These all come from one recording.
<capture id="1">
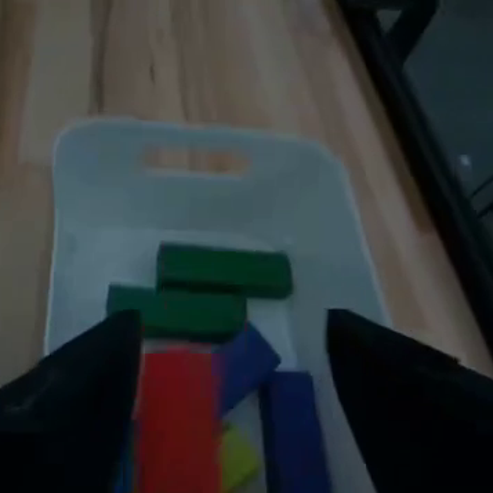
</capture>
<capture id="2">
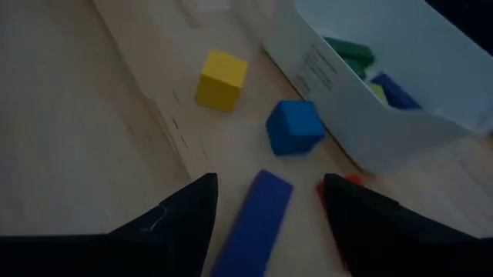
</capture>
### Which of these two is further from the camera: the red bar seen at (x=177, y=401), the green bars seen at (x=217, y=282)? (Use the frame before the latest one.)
green bars

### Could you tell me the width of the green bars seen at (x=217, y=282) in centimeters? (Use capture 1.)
2.6

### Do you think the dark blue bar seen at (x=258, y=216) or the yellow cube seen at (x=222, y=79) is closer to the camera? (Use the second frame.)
dark blue bar

